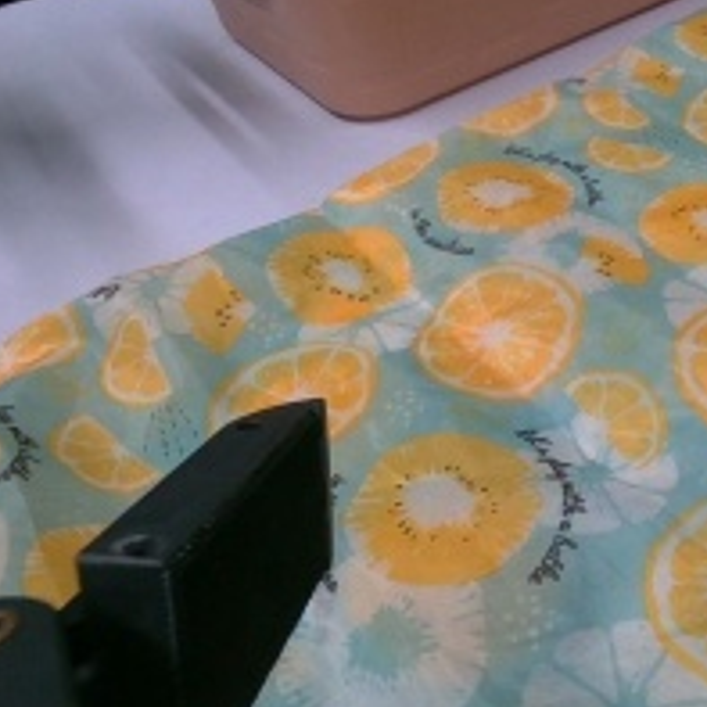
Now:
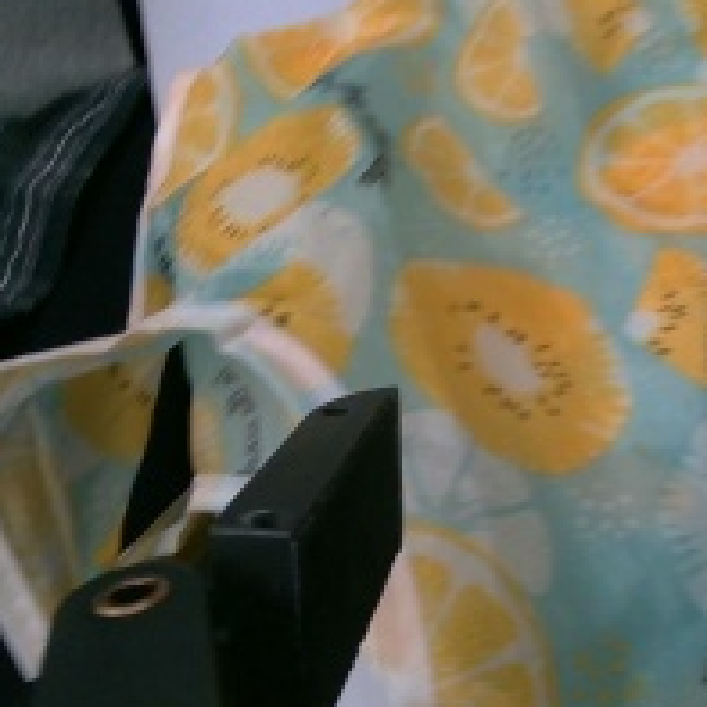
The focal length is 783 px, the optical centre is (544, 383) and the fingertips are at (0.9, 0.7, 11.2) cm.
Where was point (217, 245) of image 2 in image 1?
out of view
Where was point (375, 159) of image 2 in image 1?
[12, 459]
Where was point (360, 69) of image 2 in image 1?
[10, 391]
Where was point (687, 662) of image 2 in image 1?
out of view
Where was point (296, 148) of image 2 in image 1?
out of view
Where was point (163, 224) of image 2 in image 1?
out of view
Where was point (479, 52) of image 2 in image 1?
[118, 357]
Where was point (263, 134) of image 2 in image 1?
out of view
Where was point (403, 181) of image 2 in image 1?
[45, 471]
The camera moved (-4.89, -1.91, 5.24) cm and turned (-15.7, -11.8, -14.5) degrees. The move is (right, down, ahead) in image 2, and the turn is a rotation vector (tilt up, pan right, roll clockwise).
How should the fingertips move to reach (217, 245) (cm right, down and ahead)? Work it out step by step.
Same point in image 1: out of view, so can't triangulate
Estimated depth: about 14.7 cm
Right of the camera = (x - centre x) * depth / focal length = (217 - 544) * 14.7 / 783 = -6.1 cm
Down from the camera = (y - centre y) * depth / focal length = (245 - 383) * 14.7 / 783 = -2.6 cm
Offset = (right, down, depth) - fingertips = (-6.1, -2.6, 14.7) - (0.9, 0.7, 11.2) = (-7.0, -3.3, 3.5) cm
Would the fingertips close on that exact spot? no
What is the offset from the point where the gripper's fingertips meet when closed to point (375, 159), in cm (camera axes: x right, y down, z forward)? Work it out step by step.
Same point in image 1: (12, 459)
Lens distortion: small
With the camera's turn undone = (12, 459) rotated by (15.7, 11.8, 14.5) degrees = (232, 141)
Disparity in x = 232 - 375 = -143 px
Pixels from centre = 232 - 544 = -312 px
Depth = (focal length * move right - pixels from centre * move ahead) / disparity = (783 * (-4.89) - (-312) * 5.24) / (-143) = (-3828.87 - (-1634.88)) / (-143) = -2193.99 / (-143) = 15.3 cm
Right of the camera = (x - centre x) * depth / focal length = (375 - 544) * 15.3 / 783 = -3.3 cm
Down from the camera = (y - centre y) * depth / focal length = (159 - 383) * 15.3 / 783 = -4.4 cm
Offset = (right, down, depth) - fingertips = (-3.3, -4.4, 15.3) - (0.9, 0.7, 11.2) = (-4.2, -5.1, 4.1) cm
Would the fingertips close on that exact spot? no
